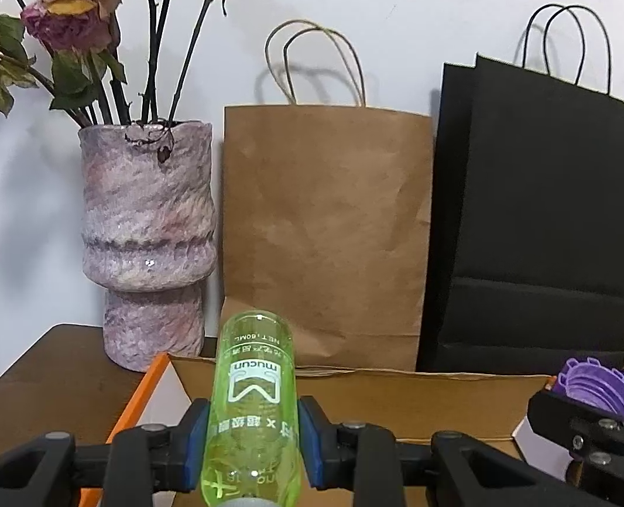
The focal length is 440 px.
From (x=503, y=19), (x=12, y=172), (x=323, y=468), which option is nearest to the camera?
(x=323, y=468)

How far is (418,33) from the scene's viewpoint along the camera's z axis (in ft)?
1.383

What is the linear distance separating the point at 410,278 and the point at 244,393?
0.307m

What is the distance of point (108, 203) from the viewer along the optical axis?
339mm

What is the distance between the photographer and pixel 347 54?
0.428 meters

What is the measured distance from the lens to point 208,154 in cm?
38.6

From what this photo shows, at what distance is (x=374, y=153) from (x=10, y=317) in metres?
0.523

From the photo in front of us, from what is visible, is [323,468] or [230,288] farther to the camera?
[230,288]

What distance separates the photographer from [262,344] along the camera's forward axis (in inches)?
6.25

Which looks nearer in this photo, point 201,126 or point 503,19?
point 201,126

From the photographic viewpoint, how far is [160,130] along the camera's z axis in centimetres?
33.0

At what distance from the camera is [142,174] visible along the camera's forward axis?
0.335 meters

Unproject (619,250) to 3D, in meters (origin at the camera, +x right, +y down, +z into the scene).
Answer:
(0.318, -0.013, 0.370)

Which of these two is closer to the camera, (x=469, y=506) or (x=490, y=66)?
(x=469, y=506)

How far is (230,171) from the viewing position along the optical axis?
1.393 feet

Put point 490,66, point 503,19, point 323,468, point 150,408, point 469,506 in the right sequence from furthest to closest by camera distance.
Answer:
point 503,19, point 490,66, point 150,408, point 323,468, point 469,506

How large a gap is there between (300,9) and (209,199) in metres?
0.228

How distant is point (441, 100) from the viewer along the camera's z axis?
41.6 cm

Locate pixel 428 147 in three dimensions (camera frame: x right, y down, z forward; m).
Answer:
(0.115, -0.104, 0.408)

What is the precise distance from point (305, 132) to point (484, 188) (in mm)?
172

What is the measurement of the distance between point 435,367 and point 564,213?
0.194 metres

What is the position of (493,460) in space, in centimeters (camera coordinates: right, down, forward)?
(4.1, 4.4, 8.2)

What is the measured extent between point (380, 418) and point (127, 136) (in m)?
0.305
